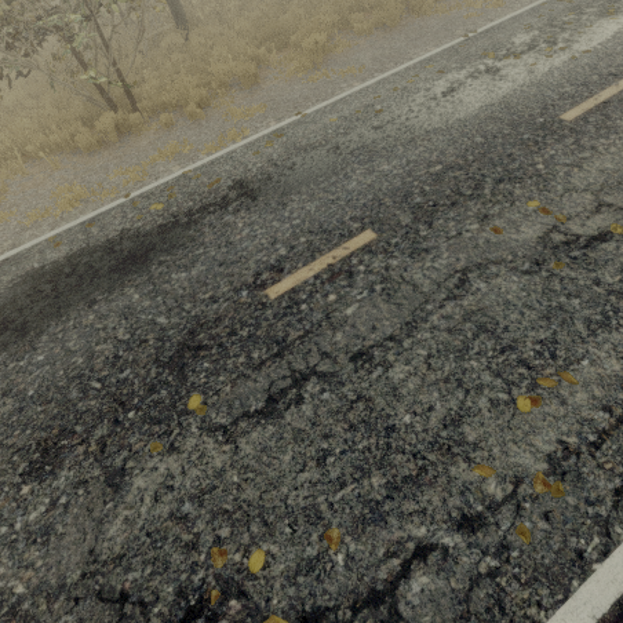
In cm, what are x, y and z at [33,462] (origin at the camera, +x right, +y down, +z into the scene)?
(-253, 137, 408)

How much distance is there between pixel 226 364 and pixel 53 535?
6.38 ft

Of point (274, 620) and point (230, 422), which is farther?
point (230, 422)

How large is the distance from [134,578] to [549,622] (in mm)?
2844

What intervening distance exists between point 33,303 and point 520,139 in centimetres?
685

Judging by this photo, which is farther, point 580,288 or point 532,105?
point 532,105

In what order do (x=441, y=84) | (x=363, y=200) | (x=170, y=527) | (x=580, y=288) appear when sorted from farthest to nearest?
(x=441, y=84)
(x=363, y=200)
(x=580, y=288)
(x=170, y=527)

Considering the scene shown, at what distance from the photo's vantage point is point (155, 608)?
10.6 ft

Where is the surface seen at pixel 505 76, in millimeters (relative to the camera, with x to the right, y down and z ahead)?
(3302, -4018, 7347)

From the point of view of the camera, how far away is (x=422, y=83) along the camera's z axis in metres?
7.79

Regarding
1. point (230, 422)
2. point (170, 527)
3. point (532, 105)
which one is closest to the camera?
point (170, 527)

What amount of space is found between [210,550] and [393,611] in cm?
137

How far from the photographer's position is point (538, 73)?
7194mm

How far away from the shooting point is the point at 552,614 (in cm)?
290

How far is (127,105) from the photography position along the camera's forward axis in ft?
32.0

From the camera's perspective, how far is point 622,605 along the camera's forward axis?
289 centimetres

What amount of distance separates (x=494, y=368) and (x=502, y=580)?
1.62m

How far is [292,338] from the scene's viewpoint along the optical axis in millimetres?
4498

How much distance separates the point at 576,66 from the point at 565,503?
281 inches

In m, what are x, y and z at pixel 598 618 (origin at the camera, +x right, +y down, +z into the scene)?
(1.80, 1.91, 2.86)

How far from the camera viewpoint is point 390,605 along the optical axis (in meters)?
3.03

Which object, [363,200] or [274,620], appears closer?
[274,620]

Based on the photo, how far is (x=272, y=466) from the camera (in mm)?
3712
